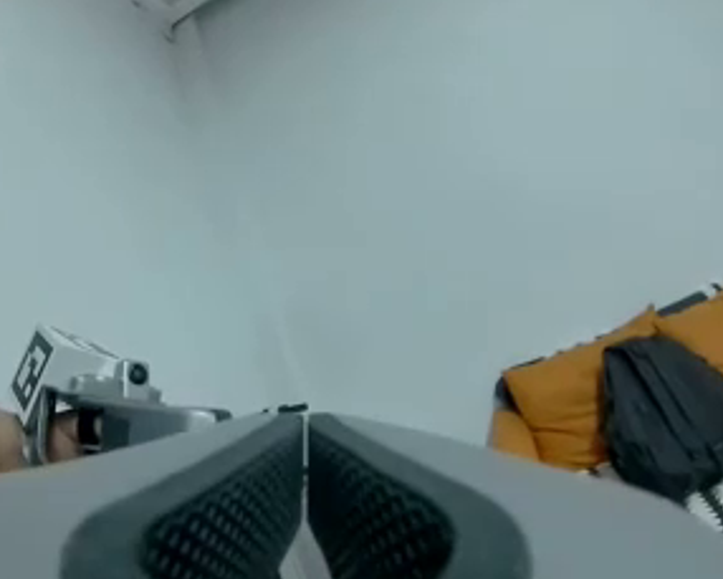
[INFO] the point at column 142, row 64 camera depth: 131 centimetres
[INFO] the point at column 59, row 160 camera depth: 84 centimetres
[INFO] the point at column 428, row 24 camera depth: 138 centimetres
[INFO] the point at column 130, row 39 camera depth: 126 centimetres
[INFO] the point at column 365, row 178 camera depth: 145 centimetres
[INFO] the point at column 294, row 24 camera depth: 151 centimetres
